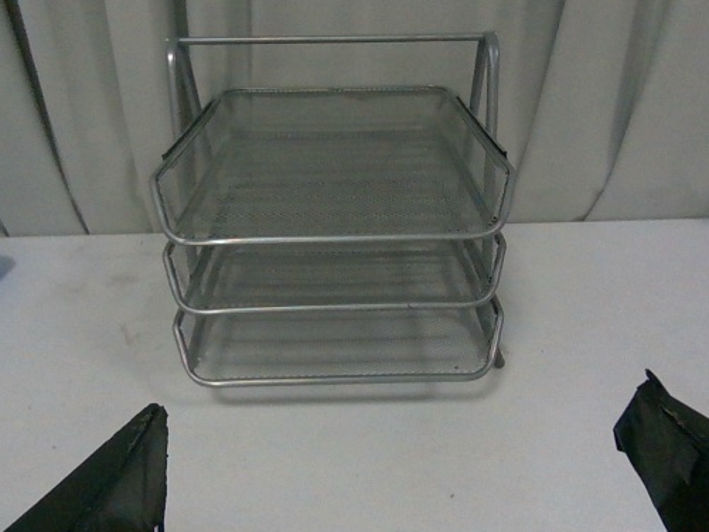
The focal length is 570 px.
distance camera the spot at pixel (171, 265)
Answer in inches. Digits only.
16.5
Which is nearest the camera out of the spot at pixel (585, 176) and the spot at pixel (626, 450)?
spot at pixel (626, 450)
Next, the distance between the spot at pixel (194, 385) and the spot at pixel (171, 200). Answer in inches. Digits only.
6.5
